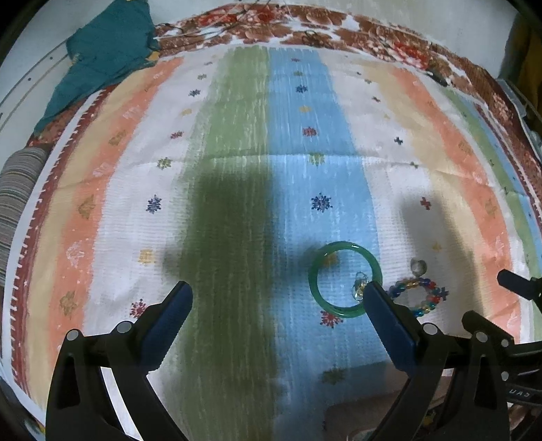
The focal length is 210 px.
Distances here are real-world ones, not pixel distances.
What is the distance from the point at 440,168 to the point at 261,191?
0.28 m

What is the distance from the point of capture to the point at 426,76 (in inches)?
16.52

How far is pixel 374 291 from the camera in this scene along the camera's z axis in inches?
3.84

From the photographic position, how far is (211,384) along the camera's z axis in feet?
0.47

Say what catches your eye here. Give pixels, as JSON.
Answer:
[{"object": "bead bracelet", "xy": [418, 295]}, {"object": "bangle", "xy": [314, 284]}]

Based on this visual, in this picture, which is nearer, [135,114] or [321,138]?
[321,138]

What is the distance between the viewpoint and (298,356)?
0.16 meters

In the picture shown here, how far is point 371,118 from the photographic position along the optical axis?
0.956 ft

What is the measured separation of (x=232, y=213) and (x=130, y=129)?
259mm

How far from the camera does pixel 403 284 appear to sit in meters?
0.18

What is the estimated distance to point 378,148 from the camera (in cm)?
26.1

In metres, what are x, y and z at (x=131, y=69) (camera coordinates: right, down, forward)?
(-0.395, -0.424, 0.390)

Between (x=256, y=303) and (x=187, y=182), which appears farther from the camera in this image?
(x=187, y=182)

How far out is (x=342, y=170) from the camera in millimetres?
242

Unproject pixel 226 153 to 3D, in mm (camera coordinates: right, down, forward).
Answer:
(-55, -82, 252)

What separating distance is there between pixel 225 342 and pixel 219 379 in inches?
1.44

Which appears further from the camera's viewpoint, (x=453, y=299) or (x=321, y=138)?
(x=321, y=138)

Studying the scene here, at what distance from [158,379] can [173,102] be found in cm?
39.8
